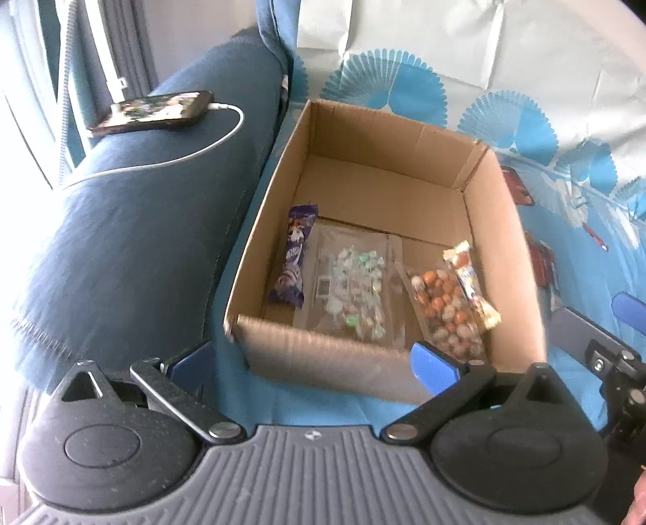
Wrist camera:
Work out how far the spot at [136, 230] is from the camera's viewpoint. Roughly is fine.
22 cm.
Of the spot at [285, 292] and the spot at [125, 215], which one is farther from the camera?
The spot at [285, 292].
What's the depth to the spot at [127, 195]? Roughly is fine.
23 cm.
